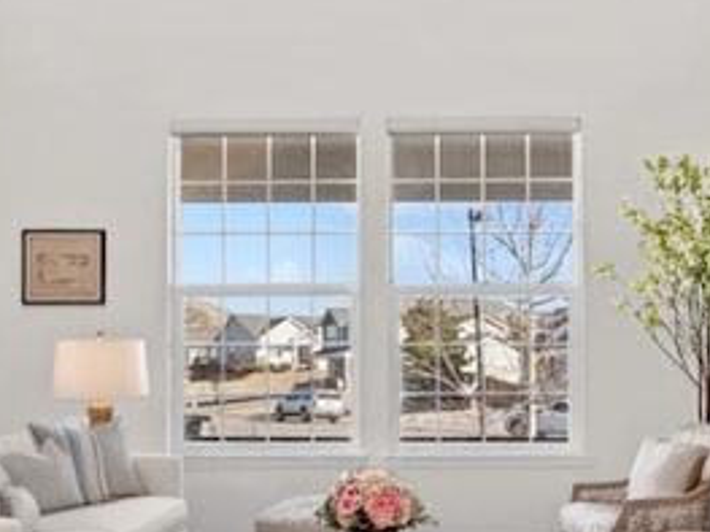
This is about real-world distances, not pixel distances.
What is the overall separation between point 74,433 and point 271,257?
1.64m

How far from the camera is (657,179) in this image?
4.61 meters

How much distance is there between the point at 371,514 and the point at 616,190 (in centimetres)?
288

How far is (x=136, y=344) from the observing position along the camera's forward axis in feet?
15.2

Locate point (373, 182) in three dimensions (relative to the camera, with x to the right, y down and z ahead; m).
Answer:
(0.13, -0.48, 5.19)

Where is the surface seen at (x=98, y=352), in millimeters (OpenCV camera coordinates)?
(-1320, 470, 4542)

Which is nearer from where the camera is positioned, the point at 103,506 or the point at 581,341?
the point at 103,506

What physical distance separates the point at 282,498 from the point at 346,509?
2.16 m

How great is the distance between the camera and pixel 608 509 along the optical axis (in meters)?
3.80

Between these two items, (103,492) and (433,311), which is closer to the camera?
(103,492)

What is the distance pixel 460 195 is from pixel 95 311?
7.55 feet

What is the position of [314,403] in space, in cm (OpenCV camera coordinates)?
(-24, 85, 514)

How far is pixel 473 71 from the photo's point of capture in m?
5.16

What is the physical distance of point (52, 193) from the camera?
538 cm

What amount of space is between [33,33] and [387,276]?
2.57 metres

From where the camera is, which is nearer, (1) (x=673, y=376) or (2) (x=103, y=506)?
(2) (x=103, y=506)

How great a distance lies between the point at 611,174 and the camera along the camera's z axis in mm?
4963

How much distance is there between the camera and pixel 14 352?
5.28m

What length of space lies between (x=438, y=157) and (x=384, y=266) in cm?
74

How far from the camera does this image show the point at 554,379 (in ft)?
16.4

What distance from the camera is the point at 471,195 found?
5196mm
